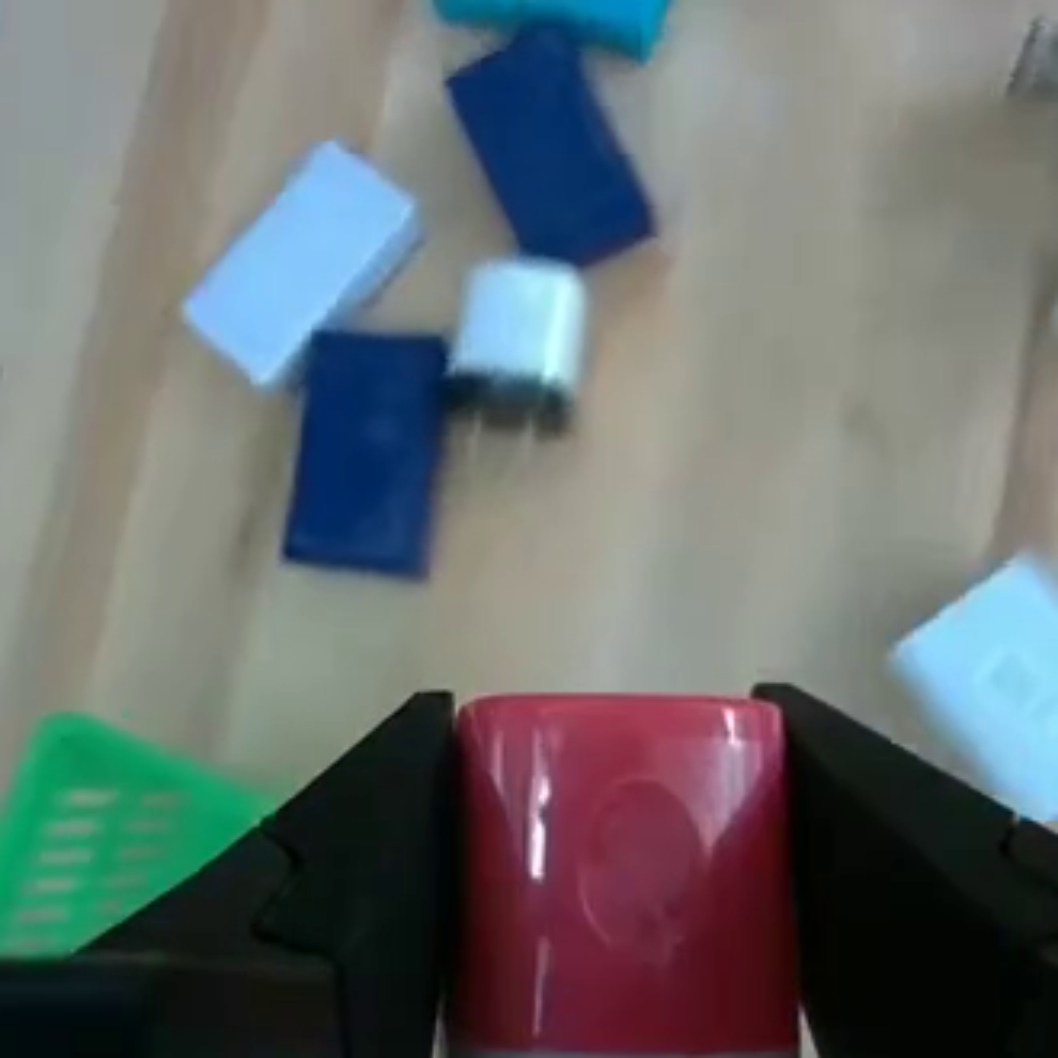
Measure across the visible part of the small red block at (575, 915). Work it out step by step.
Actual size ≈ 2.7 cm
Endpoints: (459, 913), (792, 920)
Apparent size = √((792 − 459)² + (920 − 913)²) = 333 px
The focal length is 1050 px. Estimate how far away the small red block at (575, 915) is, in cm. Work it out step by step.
Depth = focal length × actual size ÷ apparent size = 1050 × 2.7 ÷ 333 = 8.5 cm
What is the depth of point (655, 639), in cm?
25.6
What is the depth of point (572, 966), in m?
0.082
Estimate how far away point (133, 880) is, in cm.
26.4
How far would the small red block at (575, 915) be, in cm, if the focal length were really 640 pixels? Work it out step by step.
Depth = focal length × actual size ÷ apparent size = 640 × 2.7 ÷ 333 = 5.2 cm
